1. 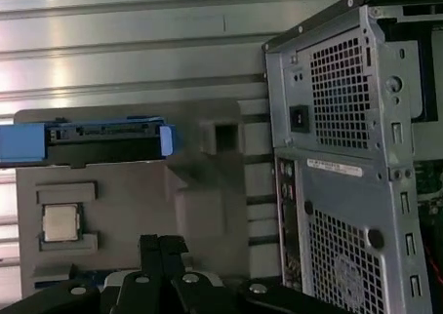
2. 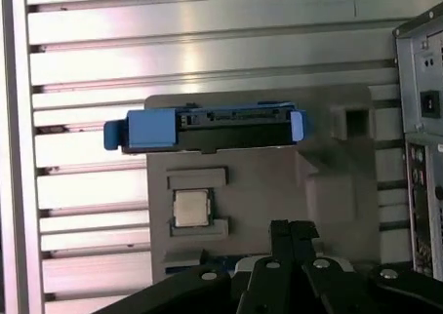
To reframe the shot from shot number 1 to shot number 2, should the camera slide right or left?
Left
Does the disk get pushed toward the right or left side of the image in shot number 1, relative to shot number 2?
Left
